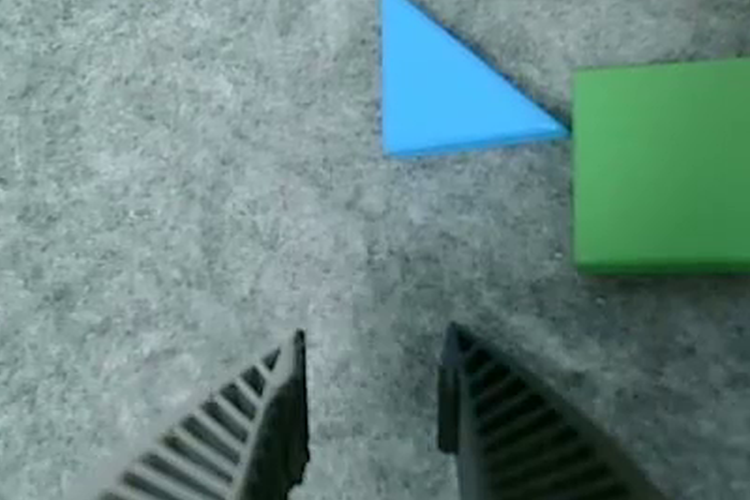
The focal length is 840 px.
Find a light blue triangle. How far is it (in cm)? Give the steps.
Location: (445, 103)
Edge pixels: (397, 154), (477, 57)
Size in pixels = √((477 − 397)² + (154 − 57)²) = 126 px
Physical size ≈ 2.1 cm
Distance from the camera = focal length × physical size ÷ size in pixels = 840 × 2.1 ÷ 126 = 14.0 cm
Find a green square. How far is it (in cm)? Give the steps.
Location: (687, 188)
Edge pixels: (675, 65), (691, 270)
Size in pixels = √((691 − 675)² + (270 − 65)²) = 206 px
Physical size ≈ 3.2 cm
Distance from the camera = focal length × physical size ÷ size in pixels = 840 × 3.2 ÷ 206 = 13.0 cm
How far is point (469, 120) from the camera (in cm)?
14.2
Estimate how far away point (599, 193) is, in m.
0.130
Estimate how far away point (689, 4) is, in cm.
14.0
